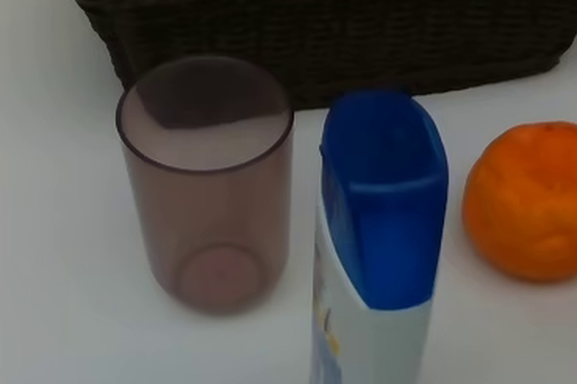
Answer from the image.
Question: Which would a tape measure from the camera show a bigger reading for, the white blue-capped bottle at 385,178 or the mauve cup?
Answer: the mauve cup

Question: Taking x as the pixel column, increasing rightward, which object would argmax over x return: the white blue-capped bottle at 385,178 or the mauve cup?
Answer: the white blue-capped bottle

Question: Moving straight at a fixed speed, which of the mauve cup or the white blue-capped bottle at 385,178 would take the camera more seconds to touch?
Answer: the mauve cup

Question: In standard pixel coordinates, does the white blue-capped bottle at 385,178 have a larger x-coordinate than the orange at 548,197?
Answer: no

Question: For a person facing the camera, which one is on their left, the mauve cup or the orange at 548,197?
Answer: the orange

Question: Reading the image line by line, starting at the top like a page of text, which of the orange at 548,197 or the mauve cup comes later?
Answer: the orange

